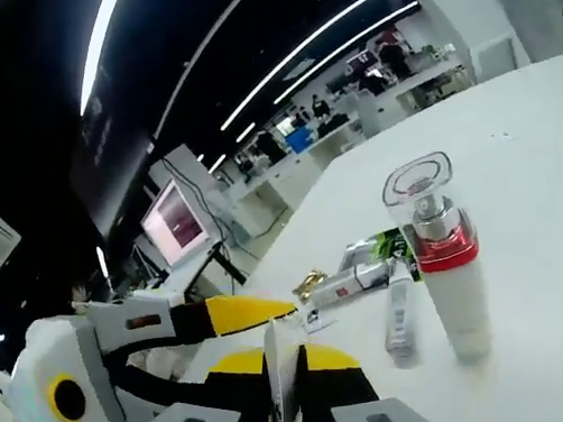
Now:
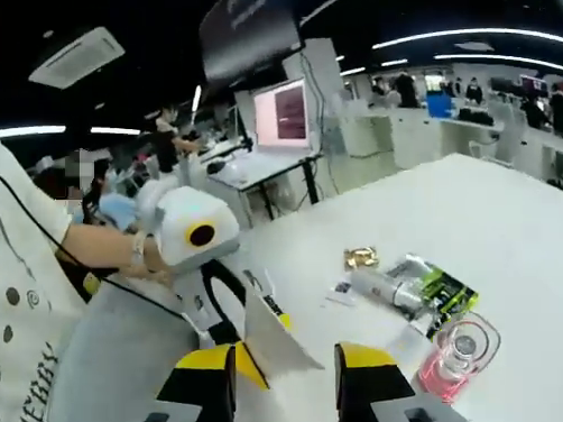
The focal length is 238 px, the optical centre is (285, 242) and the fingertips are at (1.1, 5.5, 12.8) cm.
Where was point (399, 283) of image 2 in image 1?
[354, 269]
